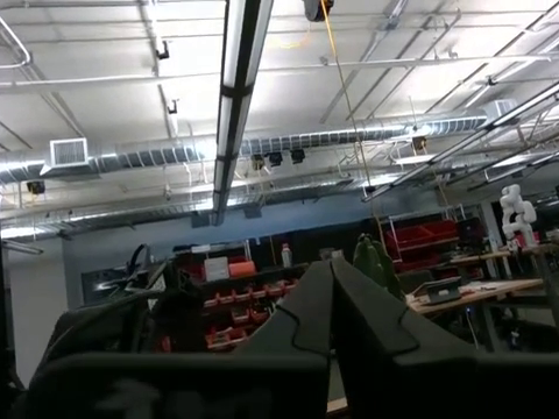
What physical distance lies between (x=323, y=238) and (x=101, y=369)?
4884 mm

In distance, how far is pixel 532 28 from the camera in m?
3.256

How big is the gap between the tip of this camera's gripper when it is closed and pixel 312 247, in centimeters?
474.5

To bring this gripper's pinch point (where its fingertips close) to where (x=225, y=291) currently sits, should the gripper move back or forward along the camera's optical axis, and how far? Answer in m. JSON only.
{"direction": "forward", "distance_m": 2.194}

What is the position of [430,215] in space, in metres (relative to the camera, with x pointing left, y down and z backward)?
(-1.990, 0.086, -4.907)

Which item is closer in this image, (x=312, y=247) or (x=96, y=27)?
(x=96, y=27)

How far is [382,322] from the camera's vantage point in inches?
2.65

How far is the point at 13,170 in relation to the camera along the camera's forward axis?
350.4cm

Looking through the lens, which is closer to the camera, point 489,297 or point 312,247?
point 489,297

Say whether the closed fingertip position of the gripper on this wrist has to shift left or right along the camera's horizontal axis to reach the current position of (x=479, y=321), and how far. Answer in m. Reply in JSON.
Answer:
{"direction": "right", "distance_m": 1.628}

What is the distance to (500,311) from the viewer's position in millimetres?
3614

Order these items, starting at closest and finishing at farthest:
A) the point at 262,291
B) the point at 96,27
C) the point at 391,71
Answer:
the point at 262,291
the point at 96,27
the point at 391,71

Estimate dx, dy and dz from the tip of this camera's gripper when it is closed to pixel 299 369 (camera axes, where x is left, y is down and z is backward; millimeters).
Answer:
(12, -4, 74)

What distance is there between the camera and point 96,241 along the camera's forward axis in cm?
487.7

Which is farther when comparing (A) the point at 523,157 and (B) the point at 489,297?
(A) the point at 523,157

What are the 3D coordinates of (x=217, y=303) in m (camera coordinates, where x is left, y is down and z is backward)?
(0.369, 0.560, -2.264)

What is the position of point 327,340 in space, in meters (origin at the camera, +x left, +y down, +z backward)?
(-0.008, 0.022, -0.062)

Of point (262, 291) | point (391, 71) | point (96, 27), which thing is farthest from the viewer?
point (391, 71)

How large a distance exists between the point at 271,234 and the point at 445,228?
2135 mm

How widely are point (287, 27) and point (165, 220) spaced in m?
3.083

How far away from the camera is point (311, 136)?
13.304 feet

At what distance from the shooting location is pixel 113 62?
2.864 meters

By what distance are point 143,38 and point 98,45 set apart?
31.8 centimetres

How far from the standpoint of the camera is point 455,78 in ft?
12.683

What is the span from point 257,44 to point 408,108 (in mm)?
2893

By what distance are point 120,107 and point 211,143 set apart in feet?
2.848

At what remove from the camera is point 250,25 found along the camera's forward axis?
1739 mm
